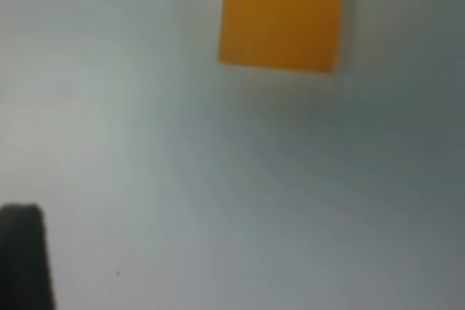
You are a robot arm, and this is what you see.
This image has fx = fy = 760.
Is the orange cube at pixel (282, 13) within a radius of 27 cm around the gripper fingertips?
Yes.
